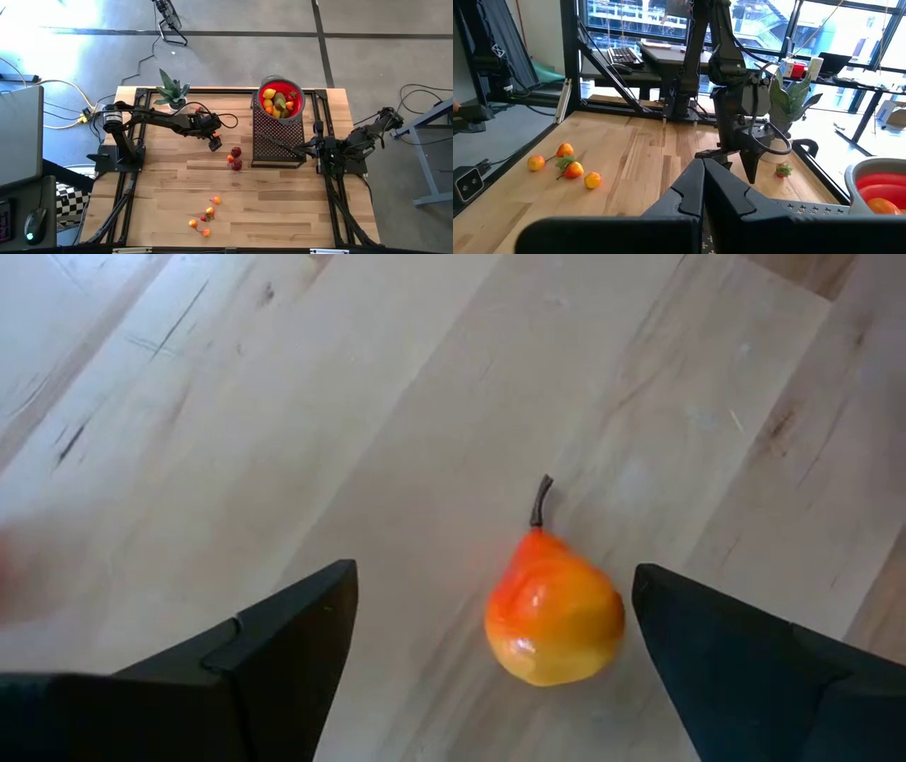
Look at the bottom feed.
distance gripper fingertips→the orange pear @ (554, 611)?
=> 1.8 centimetres
